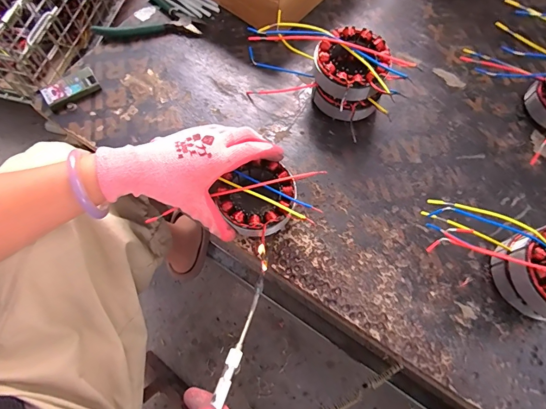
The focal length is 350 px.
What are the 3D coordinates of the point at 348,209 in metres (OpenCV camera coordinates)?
(0.087, 0.006, 0.410)

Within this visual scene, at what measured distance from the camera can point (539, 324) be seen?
0.368 m

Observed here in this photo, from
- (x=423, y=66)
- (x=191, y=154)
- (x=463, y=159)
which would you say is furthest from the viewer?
(x=423, y=66)

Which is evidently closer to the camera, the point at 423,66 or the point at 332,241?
the point at 332,241

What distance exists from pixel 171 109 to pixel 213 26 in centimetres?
14.9

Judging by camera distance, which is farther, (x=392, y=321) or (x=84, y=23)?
(x=84, y=23)

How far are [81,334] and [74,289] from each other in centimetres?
5.5

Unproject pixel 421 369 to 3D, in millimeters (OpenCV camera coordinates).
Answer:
(145, 162, 349)

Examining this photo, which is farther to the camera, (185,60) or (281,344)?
(281,344)

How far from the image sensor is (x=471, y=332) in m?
0.362

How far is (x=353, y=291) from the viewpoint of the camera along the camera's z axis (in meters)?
0.374

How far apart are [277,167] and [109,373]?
1.060 ft

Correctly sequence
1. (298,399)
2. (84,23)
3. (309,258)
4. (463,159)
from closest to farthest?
(309,258) → (463,159) → (298,399) → (84,23)

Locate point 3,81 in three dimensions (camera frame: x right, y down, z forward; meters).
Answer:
(-0.751, -0.343, 0.971)

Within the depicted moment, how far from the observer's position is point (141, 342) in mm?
494

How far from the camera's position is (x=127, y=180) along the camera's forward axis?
1.040 ft

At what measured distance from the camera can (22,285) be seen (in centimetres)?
35.0

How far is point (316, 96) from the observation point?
1.475ft

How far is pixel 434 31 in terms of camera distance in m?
0.519

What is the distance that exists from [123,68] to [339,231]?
361 mm

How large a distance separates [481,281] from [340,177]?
0.189 m

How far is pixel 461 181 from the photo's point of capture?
425mm

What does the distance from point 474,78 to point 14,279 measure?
60.8 centimetres
